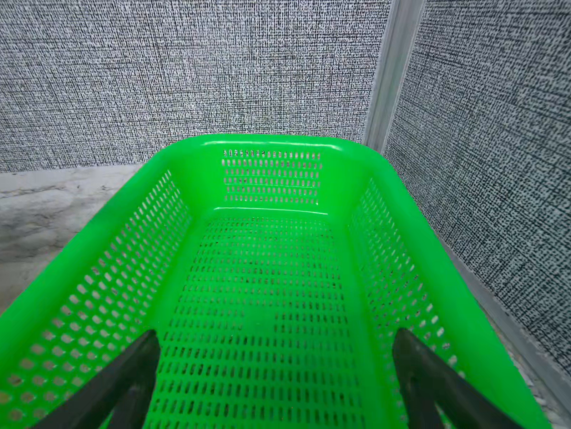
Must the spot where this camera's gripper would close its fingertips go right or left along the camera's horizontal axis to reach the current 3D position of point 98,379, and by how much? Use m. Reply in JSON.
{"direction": "left", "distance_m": 0.046}

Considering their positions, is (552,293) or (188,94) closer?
(552,293)

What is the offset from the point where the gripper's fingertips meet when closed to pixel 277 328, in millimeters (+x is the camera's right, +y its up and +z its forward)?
(-5, -49, 125)

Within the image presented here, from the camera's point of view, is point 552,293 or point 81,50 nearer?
point 552,293

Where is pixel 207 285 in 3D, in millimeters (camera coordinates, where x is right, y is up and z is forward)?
(-82, -69, 249)

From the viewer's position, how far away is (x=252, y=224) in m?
0.316

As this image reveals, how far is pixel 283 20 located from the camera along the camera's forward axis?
355 mm

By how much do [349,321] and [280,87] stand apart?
352 mm

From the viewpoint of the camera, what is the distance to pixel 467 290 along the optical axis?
15.2 cm

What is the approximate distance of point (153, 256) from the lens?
22.7cm

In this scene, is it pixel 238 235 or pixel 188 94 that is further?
pixel 188 94

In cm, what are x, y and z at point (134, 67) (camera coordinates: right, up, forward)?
(-24.0, 21.6, 36.4)

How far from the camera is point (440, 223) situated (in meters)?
0.382

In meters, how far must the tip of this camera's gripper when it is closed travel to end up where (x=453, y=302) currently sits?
0.116

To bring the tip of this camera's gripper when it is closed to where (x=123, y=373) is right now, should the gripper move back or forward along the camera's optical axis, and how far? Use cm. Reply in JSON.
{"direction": "back", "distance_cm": 2.9}

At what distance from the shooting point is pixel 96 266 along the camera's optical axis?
17.0cm

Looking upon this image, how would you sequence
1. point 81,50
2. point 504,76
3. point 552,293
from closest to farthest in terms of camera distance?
point 552,293
point 504,76
point 81,50

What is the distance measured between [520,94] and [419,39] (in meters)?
0.187

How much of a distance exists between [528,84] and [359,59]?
0.723ft

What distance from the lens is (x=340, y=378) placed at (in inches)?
7.77

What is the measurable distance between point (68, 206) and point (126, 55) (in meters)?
0.235

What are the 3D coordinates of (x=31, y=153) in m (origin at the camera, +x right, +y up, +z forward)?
(-0.469, 0.105, 0.420)

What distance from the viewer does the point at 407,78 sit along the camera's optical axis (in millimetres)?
424

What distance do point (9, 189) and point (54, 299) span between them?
1.400 ft

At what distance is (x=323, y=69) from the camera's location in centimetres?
39.8

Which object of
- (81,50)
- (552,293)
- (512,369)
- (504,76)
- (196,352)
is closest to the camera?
(512,369)

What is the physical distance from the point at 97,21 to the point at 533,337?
64.0 centimetres
